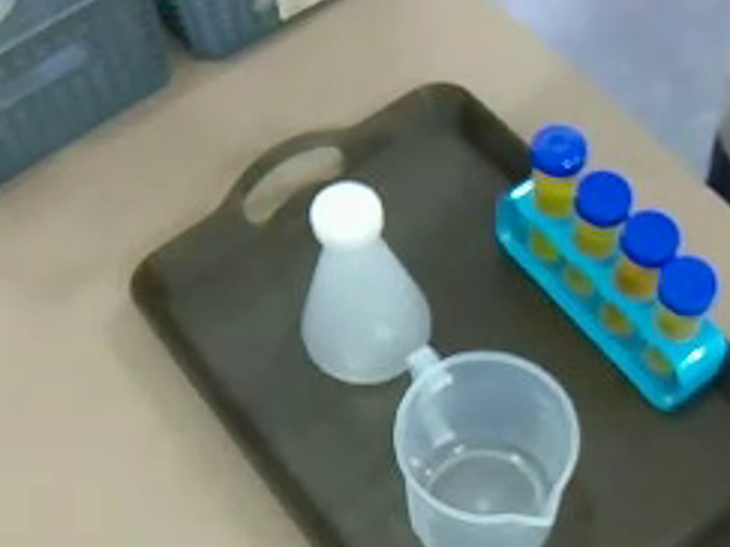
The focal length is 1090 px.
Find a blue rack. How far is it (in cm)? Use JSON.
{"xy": [692, 359], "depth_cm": 62.5}
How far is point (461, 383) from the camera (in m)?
0.59
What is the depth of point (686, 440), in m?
0.66
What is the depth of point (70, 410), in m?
0.73
